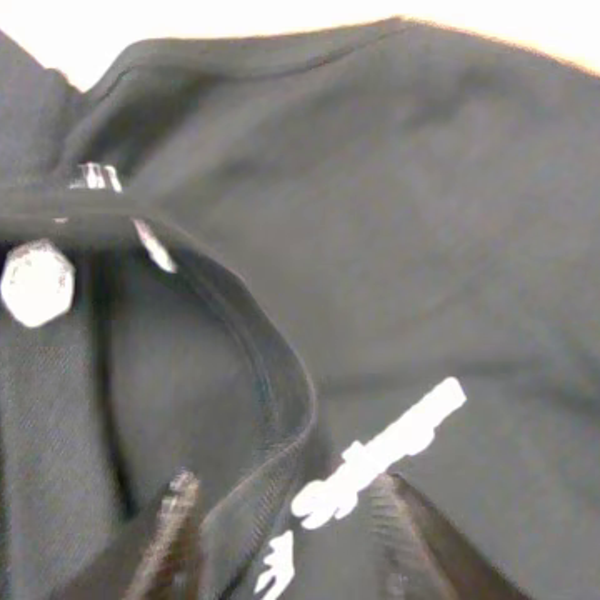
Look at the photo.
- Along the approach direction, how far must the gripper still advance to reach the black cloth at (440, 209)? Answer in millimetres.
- 117 millimetres
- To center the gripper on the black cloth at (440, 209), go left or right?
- Right
